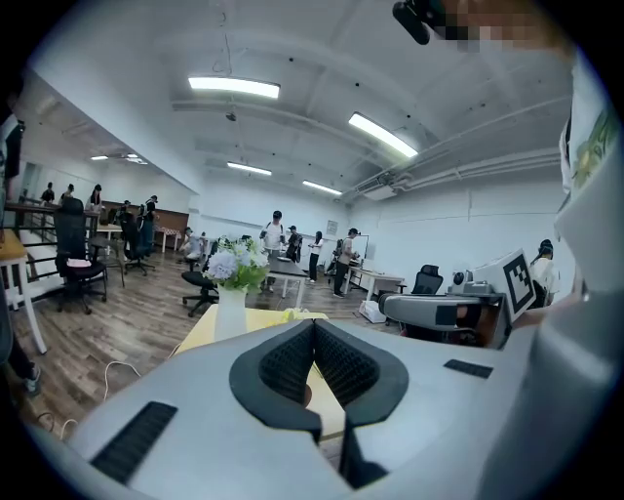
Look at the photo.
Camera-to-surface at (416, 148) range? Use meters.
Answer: 2.66 metres.
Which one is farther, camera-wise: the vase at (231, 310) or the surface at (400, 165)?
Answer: My answer is the surface at (400, 165).
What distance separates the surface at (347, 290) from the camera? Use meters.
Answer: Looks like 4.42 metres.
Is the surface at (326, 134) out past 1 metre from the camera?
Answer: Yes
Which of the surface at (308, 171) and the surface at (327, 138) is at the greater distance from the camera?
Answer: The farther one is the surface at (308, 171).
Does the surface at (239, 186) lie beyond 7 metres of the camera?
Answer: No
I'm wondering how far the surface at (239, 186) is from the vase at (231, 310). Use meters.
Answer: Around 6.23 metres.
